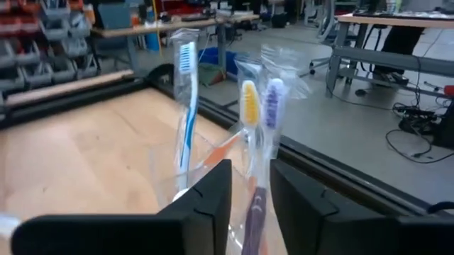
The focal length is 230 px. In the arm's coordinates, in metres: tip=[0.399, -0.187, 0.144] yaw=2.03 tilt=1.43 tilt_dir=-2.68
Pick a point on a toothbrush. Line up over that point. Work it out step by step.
Toothbrush: at (188, 60)
Spot straight below the gripper: (249, 241)
Offset right in the picture ≈ -0.049 m
Offset up in the picture ≈ 0.148 m
Picture right, in the arm's axes = (cos(yaw), sin(yaw)) = (cos(2.03), sin(2.03)) = (-0.443, 0.896)
Picture up, in the arm's axes = (-sin(yaw), cos(yaw)) = (-0.896, -0.443)
Move = offset right * picture right + offset up * picture up = -0.049 * (-0.443, 0.896) + 0.148 * (-0.896, -0.443) = (-0.111, -0.109) m
Target = tip + move = (0.399, -0.187) + (-0.111, -0.109) = (0.288, -0.296) m
Length of the move = sqrt((-0.111)^2 + (-0.109)^2) = 0.156 m
Lined up before the move (within 0.02 m)? 0.156 >= 0.02, so no
